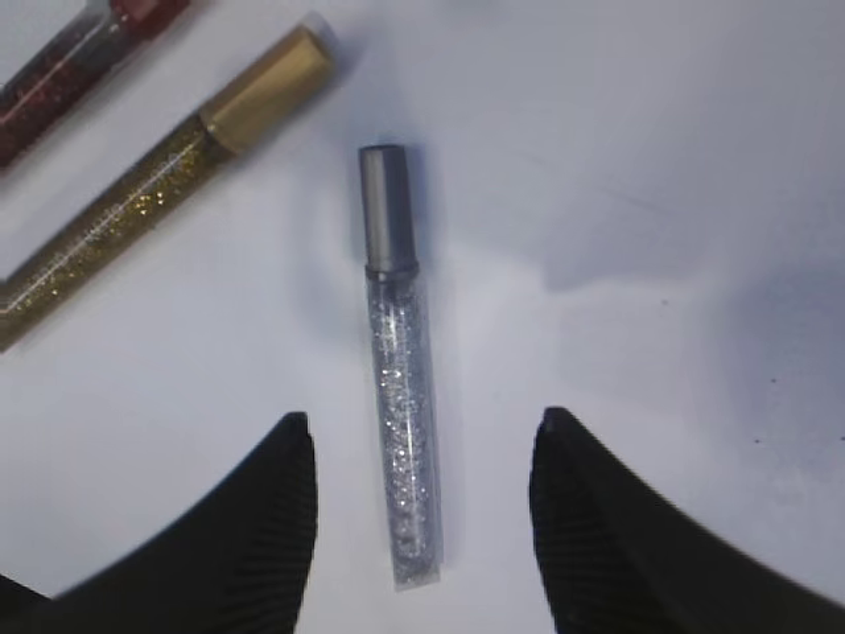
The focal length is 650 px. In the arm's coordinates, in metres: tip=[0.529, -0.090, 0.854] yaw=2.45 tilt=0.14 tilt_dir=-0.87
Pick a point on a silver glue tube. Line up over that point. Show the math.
Silver glue tube: pixel (399, 408)
Where the gripper would land: (444, 303)
Gap right in the picture ≈ -0.010 m
Gap up in the picture ≈ -0.025 m
Picture right, in the arm's axes = (cos(yaw), sin(yaw)) = (cos(2.45), sin(2.45)) = (-0.770, 0.638)
Picture up, in the arm's axes = (-sin(yaw), cos(yaw)) = (-0.638, -0.770)
Move = gap right * picture right + gap up * picture up = -0.010 * (-0.770, 0.638) + (-0.025) * (-0.638, -0.770) = (0.024, 0.013) m
Goal = tip + move = (0.529, -0.090) + (0.024, 0.013) = (0.553, -0.077) m
Length of the move = sqrt(0.024^2 + 0.013^2) = 0.027 m
Lined up before the move (within 0.02 m)? 0.027 >= 0.02, so no
